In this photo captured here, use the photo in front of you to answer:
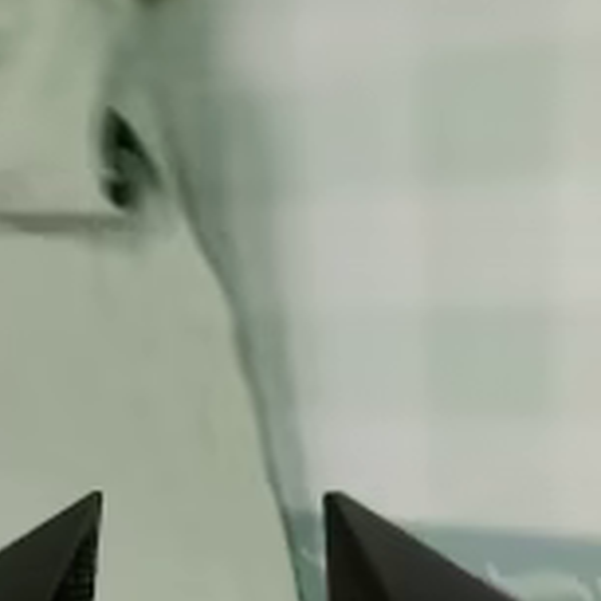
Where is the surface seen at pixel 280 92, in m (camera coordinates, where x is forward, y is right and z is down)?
(0.305, -0.007, -0.069)

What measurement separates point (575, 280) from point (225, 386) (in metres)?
0.133

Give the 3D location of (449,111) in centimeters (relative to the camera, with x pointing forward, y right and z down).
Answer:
(28.2, 4.5, -5.7)

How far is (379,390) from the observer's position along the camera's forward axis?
31.5cm

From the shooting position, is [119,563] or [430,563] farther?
[119,563]

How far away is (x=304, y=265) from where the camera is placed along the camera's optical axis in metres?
0.315

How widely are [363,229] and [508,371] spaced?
0.065 metres

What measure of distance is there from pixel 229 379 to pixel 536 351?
0.114m

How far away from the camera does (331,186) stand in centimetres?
30.4

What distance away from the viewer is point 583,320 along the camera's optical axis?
0.278m

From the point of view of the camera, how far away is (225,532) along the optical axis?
361mm

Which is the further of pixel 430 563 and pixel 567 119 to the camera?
pixel 567 119

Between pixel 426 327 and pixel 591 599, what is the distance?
0.336 ft

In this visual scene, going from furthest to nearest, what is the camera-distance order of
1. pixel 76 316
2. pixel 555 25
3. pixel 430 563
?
pixel 76 316, pixel 555 25, pixel 430 563

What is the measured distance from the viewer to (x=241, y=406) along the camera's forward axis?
34.2 centimetres

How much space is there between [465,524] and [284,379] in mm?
81

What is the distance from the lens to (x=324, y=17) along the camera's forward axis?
292 millimetres

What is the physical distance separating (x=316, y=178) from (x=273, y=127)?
0.023 m

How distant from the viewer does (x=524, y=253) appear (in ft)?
0.924

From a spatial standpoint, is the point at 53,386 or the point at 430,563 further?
the point at 53,386

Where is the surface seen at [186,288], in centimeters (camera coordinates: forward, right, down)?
(33.9, -4.3, -0.5)

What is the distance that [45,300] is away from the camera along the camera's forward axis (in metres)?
0.365

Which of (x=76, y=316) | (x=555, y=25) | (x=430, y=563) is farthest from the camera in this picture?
(x=76, y=316)
